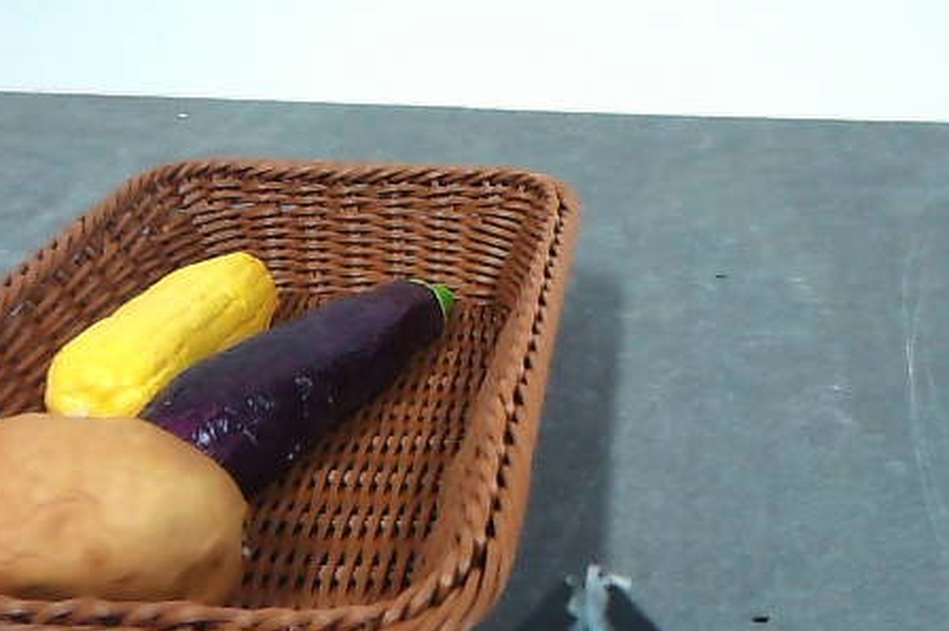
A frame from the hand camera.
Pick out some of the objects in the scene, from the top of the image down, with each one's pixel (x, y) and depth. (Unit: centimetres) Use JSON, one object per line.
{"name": "yellow corn cob", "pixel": [117, 365], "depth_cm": 30.0}
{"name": "purple eggplant", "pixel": [257, 405], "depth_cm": 29.6}

